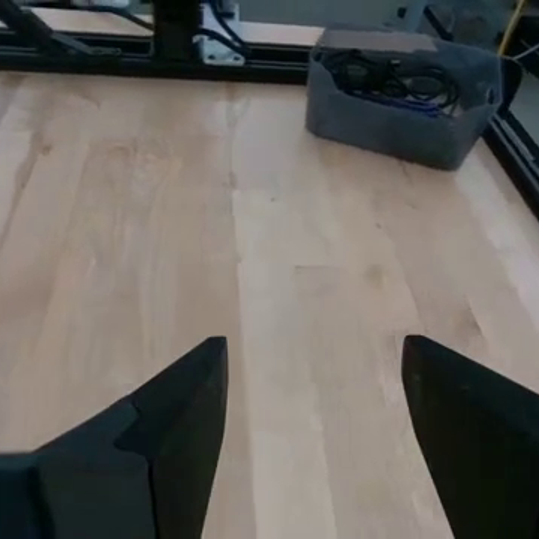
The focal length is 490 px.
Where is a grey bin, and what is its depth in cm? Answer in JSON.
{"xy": [400, 132], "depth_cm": 48.5}
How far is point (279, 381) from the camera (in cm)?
32.1
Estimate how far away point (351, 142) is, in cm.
51.2
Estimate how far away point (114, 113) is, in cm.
51.3
